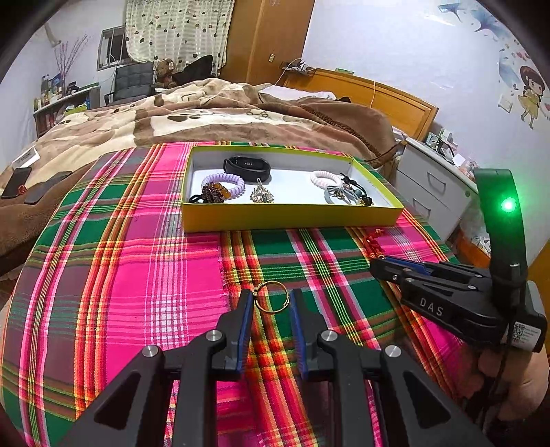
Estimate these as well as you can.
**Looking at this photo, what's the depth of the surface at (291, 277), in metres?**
Close to 0.180 metres.

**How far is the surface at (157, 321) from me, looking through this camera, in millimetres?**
Close to 127 millimetres.

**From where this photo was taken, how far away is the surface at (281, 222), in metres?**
I'd say 0.214 metres.

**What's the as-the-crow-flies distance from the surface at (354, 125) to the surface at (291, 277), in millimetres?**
approx 924 millimetres

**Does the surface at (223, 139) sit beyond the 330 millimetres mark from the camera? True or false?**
True.

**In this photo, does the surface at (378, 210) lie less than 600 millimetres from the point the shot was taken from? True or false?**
True.

